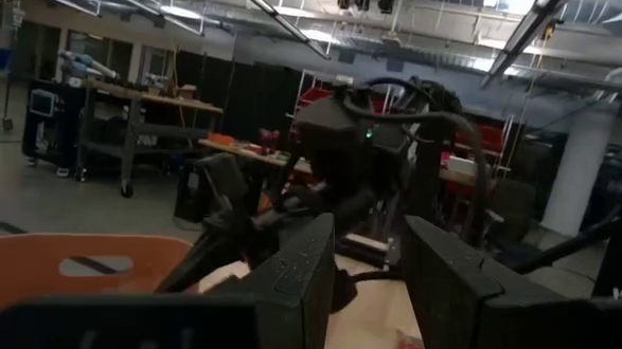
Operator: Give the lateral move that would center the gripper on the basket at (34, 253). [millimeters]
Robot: The lateral move that lines the hand up with the basket at (34, 253) is 299 millimeters to the left.
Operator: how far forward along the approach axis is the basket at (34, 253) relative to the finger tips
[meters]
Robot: For the fingertips to be even with the basket at (34, 253), the arm must advance 0.175 meters.
